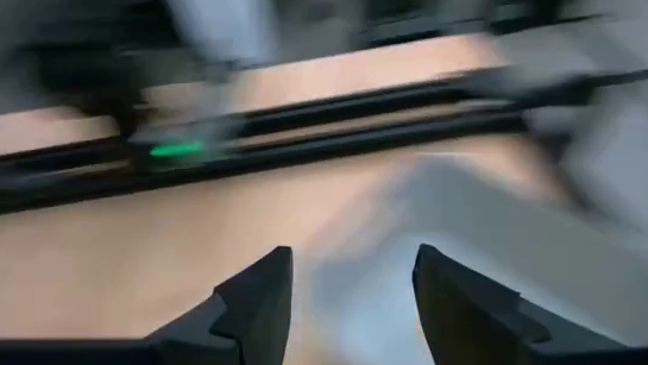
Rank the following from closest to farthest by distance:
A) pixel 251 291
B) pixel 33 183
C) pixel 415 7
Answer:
1. pixel 251 291
2. pixel 33 183
3. pixel 415 7

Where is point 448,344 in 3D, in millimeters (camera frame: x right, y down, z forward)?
(28, 36, 84)

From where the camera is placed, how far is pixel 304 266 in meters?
0.310

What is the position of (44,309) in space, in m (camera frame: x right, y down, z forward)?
(-0.237, 0.108, 0.318)

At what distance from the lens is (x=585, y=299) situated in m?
0.243

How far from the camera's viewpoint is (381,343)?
26.1cm

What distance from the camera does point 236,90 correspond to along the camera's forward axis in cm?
44.7

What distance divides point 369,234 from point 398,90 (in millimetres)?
208

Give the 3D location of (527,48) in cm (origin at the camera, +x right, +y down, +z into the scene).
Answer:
(101.8, -67.3, 194.8)

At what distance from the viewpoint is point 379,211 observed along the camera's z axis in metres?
0.250

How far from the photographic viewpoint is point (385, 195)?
0.814 ft

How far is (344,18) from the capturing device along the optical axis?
2.277m

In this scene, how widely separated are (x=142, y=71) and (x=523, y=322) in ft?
1.050

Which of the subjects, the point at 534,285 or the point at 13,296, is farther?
the point at 13,296

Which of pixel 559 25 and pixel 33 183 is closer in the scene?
pixel 33 183

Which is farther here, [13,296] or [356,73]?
[356,73]

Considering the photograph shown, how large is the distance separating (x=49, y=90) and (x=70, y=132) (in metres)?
0.207

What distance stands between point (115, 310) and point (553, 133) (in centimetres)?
40.7

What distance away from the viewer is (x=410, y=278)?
0.944 ft

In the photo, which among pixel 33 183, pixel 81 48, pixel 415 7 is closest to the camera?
pixel 81 48

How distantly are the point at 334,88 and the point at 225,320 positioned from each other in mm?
415

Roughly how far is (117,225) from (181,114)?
4.99 inches

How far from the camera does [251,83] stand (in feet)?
1.599
